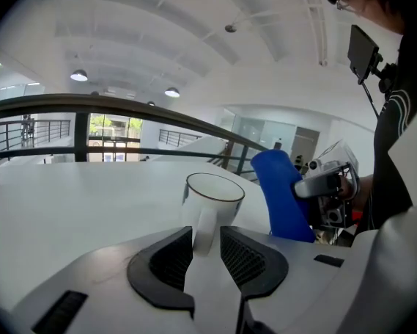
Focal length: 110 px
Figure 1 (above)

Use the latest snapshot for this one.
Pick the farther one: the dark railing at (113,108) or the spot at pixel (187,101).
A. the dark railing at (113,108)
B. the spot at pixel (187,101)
B

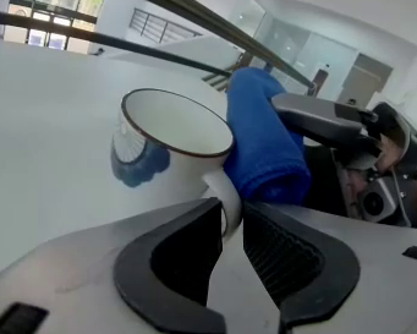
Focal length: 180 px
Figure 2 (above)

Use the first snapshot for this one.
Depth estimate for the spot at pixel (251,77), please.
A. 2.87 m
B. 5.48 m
A

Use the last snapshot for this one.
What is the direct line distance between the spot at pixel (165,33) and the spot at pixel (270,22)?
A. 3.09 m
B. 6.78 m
A

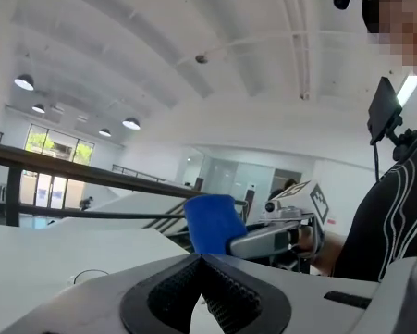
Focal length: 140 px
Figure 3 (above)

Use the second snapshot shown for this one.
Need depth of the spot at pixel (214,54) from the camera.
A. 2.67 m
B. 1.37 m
A

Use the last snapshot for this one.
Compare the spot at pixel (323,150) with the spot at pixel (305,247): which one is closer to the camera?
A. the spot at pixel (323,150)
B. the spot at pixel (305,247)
B

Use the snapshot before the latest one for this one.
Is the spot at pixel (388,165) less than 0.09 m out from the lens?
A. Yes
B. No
B

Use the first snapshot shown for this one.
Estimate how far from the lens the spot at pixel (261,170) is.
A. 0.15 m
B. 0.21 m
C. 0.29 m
A

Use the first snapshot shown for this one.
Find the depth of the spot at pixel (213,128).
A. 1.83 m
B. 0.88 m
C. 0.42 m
B

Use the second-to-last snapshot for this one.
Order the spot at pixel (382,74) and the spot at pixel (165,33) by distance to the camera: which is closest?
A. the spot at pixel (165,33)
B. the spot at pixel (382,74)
B

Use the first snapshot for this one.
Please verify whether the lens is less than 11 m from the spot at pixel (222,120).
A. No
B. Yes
B

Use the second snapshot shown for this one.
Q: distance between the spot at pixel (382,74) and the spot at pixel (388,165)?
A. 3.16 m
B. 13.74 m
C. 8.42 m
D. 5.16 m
D

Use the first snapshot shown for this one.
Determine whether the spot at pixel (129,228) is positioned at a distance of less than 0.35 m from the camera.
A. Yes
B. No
A

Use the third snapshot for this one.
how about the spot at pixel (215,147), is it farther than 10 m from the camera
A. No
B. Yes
A

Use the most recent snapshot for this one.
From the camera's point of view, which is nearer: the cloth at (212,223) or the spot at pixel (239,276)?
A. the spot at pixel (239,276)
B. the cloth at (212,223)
A

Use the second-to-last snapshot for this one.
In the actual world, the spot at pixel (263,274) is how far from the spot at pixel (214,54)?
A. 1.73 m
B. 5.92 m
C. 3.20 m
C

